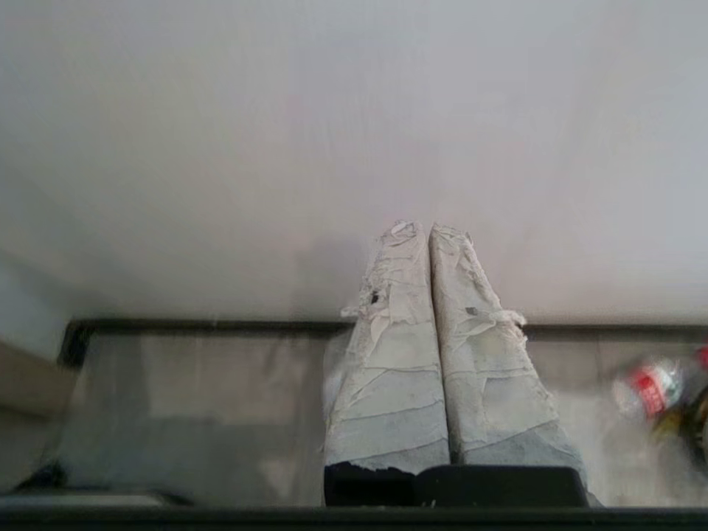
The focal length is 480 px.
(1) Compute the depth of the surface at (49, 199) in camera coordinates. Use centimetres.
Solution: I'd say 47.2 cm.
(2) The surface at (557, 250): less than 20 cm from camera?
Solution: nope
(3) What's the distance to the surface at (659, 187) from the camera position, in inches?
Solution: Around 15.9 in.
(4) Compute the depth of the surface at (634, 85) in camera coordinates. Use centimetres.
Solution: About 31.2 cm.
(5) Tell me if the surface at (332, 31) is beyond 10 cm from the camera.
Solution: yep
